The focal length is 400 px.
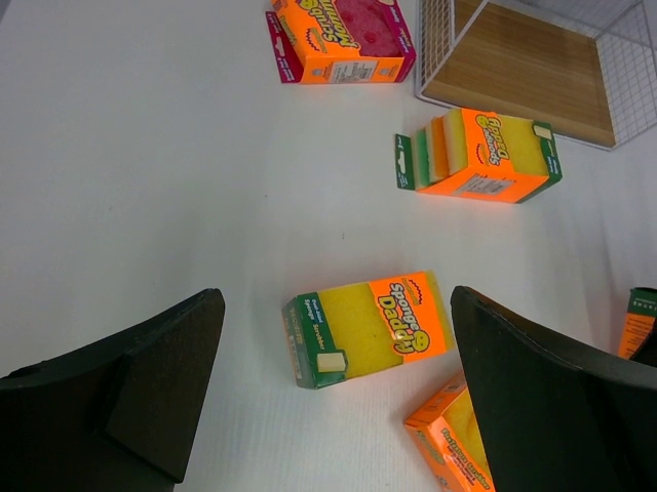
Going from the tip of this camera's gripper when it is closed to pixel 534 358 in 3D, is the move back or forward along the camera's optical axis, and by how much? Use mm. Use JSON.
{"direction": "back", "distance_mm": 64}

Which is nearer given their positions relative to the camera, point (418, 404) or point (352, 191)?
point (418, 404)

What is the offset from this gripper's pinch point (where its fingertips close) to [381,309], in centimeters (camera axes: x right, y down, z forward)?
(3.7, 3.1, 17.1)

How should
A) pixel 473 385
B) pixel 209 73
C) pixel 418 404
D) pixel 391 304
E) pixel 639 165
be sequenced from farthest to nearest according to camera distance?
pixel 639 165 → pixel 209 73 → pixel 418 404 → pixel 391 304 → pixel 473 385

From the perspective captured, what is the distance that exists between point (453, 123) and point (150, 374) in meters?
0.390

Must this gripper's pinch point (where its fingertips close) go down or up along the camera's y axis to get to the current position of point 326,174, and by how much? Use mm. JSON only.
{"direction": "up", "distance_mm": 94}

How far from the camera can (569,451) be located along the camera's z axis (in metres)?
0.073

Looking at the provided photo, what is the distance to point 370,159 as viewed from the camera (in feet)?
1.445

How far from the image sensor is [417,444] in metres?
0.356

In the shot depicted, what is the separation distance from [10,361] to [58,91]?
0.796 feet

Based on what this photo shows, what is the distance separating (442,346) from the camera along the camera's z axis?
32.3 cm

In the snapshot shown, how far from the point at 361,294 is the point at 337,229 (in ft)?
0.337

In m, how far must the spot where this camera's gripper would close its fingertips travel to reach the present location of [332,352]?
0.161

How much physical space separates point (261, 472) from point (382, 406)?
117 mm

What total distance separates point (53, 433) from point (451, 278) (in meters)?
0.396

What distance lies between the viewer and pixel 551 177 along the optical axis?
1.366 feet

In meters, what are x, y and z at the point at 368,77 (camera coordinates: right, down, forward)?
(0.039, -0.195, 0.459)

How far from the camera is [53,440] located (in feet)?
0.211

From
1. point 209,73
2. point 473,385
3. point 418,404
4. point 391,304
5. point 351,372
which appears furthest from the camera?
point 209,73

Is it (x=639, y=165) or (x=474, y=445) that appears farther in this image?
(x=639, y=165)

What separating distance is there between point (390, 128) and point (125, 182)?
0.931 ft

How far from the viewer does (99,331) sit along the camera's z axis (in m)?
0.320

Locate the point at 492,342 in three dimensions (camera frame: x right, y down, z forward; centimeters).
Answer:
(4.3, 2.6, 10.9)

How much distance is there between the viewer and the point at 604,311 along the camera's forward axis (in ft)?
1.523

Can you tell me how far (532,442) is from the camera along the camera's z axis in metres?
0.087

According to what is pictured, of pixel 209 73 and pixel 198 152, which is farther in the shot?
pixel 209 73

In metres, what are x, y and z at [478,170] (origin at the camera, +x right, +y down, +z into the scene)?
(0.144, -0.075, 0.396)
